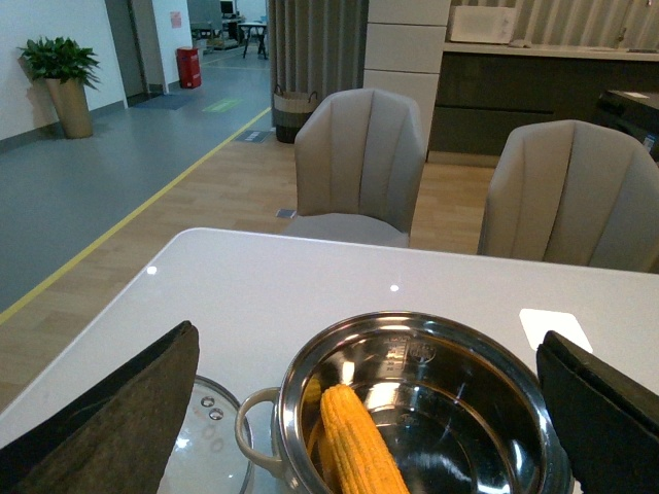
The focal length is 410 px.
[INFO] gripper move to the corn at 365,462 (L/R, U/D, F/B): Right: 2 centimetres, down: 24 centimetres, forward: 12 centimetres.
